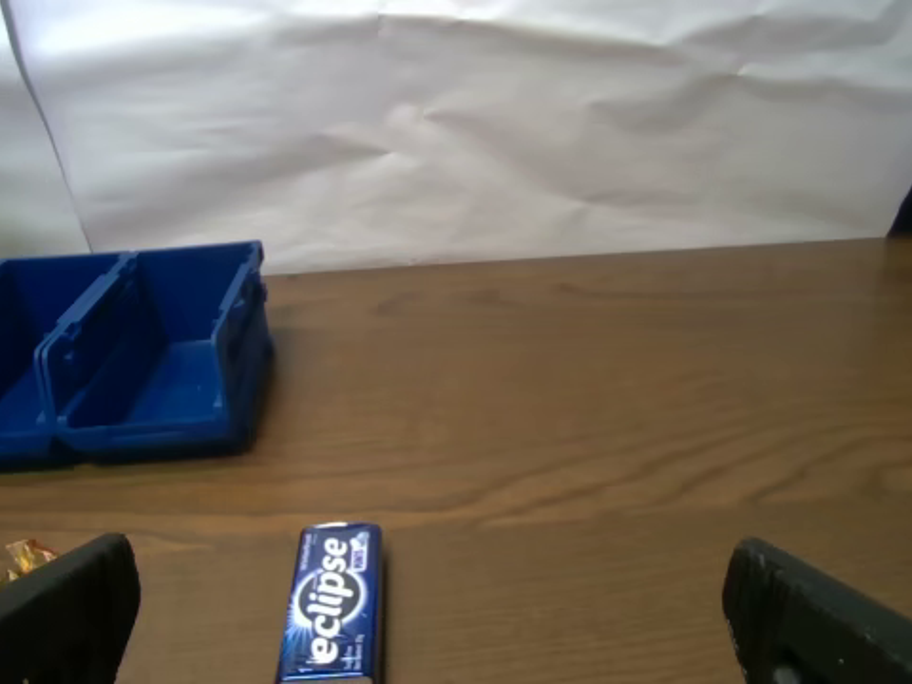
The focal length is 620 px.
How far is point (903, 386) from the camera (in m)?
0.42
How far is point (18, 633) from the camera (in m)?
0.07
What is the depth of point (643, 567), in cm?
29.8
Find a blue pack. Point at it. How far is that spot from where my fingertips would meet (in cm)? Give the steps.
Where the fingertips would meet: pixel (437, 539), depth: about 9.9 cm
Blue pack: pixel (335, 607), depth: about 25.7 cm
Ahead = object depth - fingertip depth = 25.7 - 9.9 = 15.8 cm
Right of the fingertips: about -4.2 cm
Down from the fingertips: about 7.7 cm
Straight-line distance = sqrt(ahead^2 + right^2 + down^2) = sqrt(15.8^2 + (-4.2)^2 + 7.7^2) = 18.1 cm
